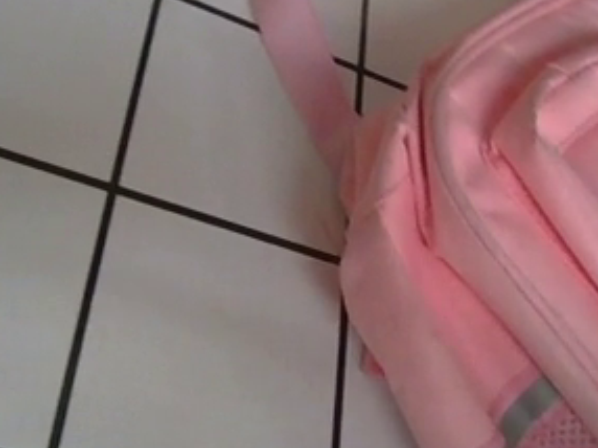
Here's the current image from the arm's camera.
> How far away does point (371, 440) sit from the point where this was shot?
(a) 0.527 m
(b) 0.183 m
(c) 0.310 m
c
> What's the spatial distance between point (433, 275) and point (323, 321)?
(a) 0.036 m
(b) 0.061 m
b
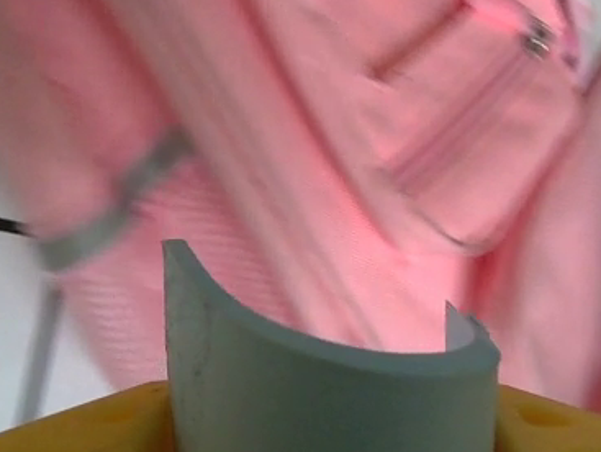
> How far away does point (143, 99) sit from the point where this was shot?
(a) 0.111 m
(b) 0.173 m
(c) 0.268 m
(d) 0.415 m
b
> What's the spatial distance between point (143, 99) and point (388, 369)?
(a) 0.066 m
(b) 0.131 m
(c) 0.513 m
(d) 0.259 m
b
